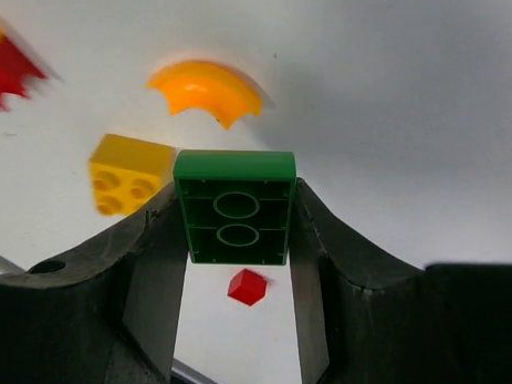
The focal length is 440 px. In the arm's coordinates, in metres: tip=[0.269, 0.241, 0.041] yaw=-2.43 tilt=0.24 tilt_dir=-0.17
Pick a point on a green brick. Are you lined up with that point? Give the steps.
Green brick: pixel (234, 220)
Going straight down, the gripper lands at: (239, 185)
Error right in the image ≈ 0.003 m
Error up in the image ≈ 0.005 m (measured in the arm's xy plane; from this camera angle, the point appears below the landing spot)
Image right, in the arm's axes = (cos(yaw), sin(yaw)) = (cos(-2.43), sin(-2.43)) = (-0.757, -0.653)
Image up, in the arm's axes = (-sin(yaw), cos(yaw)) = (0.653, -0.757)
Move = error right × image right + error up × image up = 0.003 × (-0.757, -0.653) + 0.005 × (0.653, -0.757) = (0.001, -0.006) m
Target = tip + move = (0.269, 0.241) + (0.001, -0.006) = (0.270, 0.235) m
Distance to move = √(0.001² + (-0.006)²) = 0.006 m
Lined up (within 0.02 m)? 0.006 < 0.02, so yes
